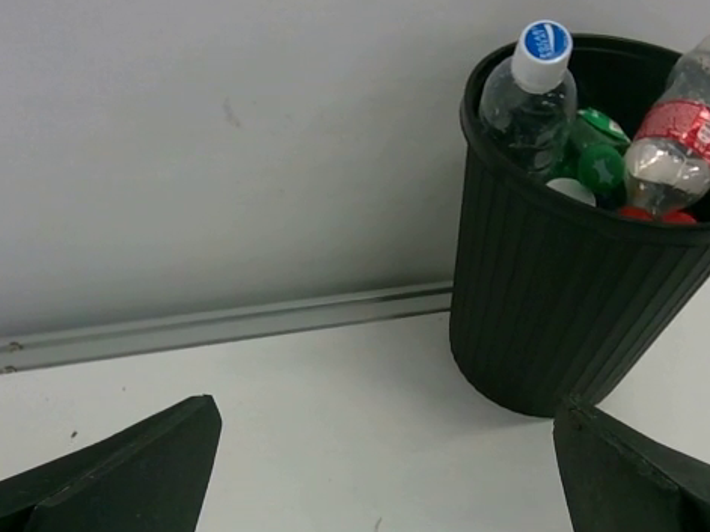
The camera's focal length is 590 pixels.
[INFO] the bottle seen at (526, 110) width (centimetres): 6.0
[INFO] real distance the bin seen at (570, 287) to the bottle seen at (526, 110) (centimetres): 12.2
